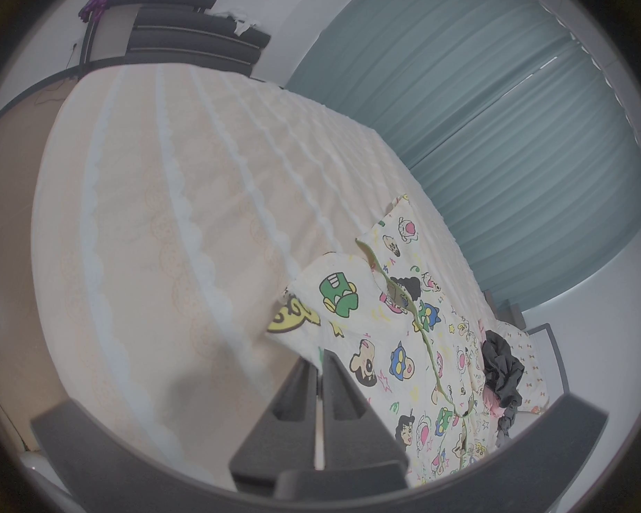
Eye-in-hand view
dist the surface at <161, 291> to the surface at <193, 392> (cm) = 6.7
distance from camera to the surface at <390, 179> (cm) = 57.3
the surface at <461, 174> camera range (cm) = 108.6
camera-to-surface at <478, 259> distance (cm) = 122.4
distance camera to the surface at <223, 111> (cm) = 21.6
est. distance the surface at <478, 259> to the surface at <461, 174> (cm) = 71.5
viewer distance to the surface at <193, 392> (cm) = 7.8
sensor-to-surface at <161, 291> distance (cm) = 9.3
